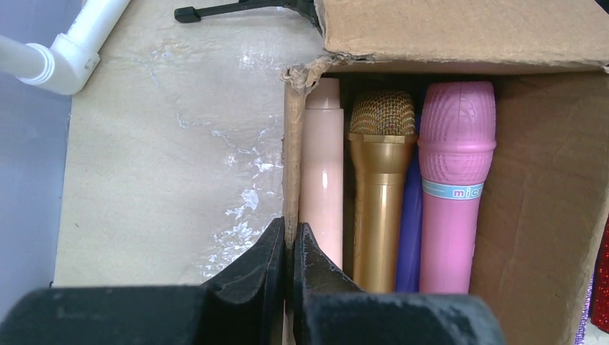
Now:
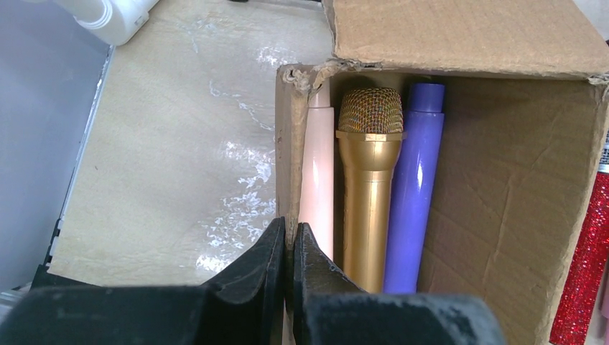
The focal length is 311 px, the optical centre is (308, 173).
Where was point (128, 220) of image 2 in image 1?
[120, 273]
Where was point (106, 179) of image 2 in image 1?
[89, 235]
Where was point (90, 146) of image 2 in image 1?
[67, 203]
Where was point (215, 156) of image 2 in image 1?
[196, 191]
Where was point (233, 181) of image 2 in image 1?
[220, 214]
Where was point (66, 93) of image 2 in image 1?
[31, 153]
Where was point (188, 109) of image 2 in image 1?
[160, 147]
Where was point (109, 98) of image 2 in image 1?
[76, 151]
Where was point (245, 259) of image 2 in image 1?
on the gripper
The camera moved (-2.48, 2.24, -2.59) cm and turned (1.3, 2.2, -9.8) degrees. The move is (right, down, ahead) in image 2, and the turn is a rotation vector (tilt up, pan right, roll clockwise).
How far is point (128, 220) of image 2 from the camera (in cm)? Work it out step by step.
In image 1: (120, 273)
Lens distortion: small
Corrected for the turn = (120, 273) rotated by (-1.3, -2.2, 9.8) degrees = (87, 248)
Parallax in x = 87 - 128 = -41 px
Pixels from centre = 87 - 308 = -221 px
Depth = (focal length * move right - pixels from centre * move ahead) / parallax = (311 * (-2.48) - (-221) * (-2.59)) / (-41) = (-771.28 - 572.39) / (-41) = -1343.67 / (-41) = 32.8 cm
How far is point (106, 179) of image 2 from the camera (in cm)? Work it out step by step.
In image 1: (89, 235)
Lens distortion: small
Corrected for the turn = (89, 235) rotated by (-1.3, -2.2, 9.8) degrees = (62, 204)
Parallax in x = 62 - 106 = -44 px
Pixels from centre = 62 - 308 = -246 px
Depth = (focal length * move right - pixels from centre * move ahead) / parallax = (311 * (-2.48) - (-246) * (-2.59)) / (-44) = (-771.28 - 637.14) / (-44) = -1408.42 / (-44) = 32.0 cm
